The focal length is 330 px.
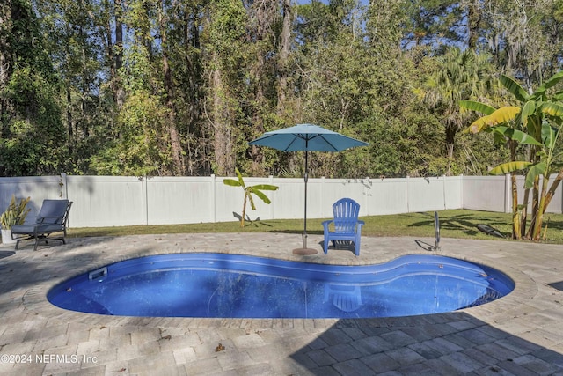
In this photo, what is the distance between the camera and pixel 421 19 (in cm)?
2908

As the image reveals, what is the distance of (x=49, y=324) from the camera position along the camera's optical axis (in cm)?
378

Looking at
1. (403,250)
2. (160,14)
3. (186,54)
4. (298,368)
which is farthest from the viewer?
(186,54)

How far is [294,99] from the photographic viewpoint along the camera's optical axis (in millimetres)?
18469

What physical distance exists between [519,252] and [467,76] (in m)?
11.9

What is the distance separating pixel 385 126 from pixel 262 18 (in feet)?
28.3

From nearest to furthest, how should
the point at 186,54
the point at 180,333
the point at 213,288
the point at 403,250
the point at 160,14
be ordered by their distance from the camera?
the point at 180,333
the point at 213,288
the point at 403,250
the point at 160,14
the point at 186,54

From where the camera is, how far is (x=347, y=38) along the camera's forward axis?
19.0 metres

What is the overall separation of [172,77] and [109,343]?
17.5 m

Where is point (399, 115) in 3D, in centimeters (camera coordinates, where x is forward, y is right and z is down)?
(1939, 697, -425)

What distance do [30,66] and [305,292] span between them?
44.4 feet

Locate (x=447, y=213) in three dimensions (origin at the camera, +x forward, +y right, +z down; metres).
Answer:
(15.89, 8.00, 1.23)

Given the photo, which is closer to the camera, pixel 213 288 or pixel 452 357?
pixel 452 357

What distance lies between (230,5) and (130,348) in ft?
54.2

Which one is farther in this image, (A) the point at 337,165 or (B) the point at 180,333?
(A) the point at 337,165

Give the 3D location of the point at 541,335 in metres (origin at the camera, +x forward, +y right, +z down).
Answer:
(3.44, 2.71, 1.54)

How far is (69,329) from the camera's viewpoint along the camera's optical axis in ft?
11.9

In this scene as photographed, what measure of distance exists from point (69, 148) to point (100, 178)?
9760 mm

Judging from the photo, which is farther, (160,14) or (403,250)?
(160,14)

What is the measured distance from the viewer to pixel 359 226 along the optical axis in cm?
704

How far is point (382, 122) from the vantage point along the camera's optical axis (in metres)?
17.6

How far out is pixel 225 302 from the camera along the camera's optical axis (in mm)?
5469

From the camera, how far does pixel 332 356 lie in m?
3.07
